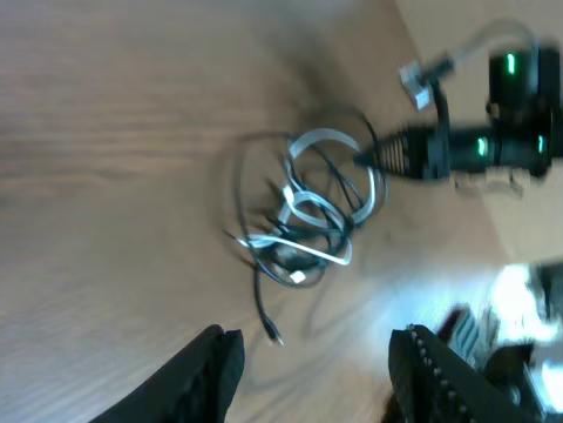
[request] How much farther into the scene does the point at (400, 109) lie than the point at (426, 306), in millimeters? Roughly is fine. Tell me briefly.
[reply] It's 155mm deeper.
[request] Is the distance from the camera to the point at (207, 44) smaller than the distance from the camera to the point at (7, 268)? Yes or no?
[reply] no
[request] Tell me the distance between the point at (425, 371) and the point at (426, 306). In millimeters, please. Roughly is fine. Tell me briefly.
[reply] I get 608mm.
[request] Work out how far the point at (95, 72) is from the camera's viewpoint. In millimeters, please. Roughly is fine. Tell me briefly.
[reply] It's 373mm away.
